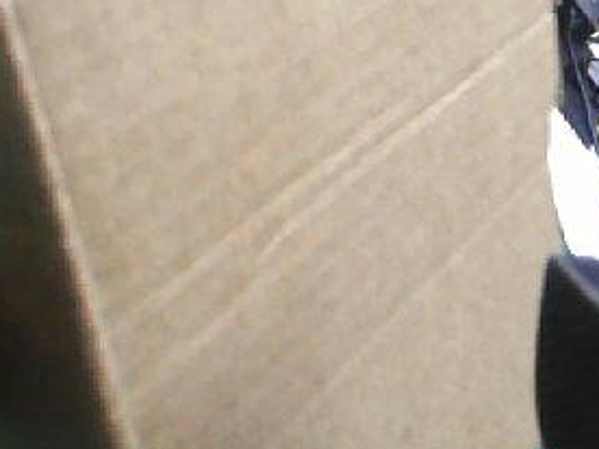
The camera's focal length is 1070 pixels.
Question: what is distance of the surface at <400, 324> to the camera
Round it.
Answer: 7 inches

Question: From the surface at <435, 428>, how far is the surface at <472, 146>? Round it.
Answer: 2 inches

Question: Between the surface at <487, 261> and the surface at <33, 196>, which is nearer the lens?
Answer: the surface at <33, 196>

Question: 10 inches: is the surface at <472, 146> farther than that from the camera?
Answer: no

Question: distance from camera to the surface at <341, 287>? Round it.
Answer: 6 inches

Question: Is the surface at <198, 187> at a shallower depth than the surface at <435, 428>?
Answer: yes

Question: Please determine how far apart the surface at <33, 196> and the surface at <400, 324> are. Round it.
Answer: 3 inches

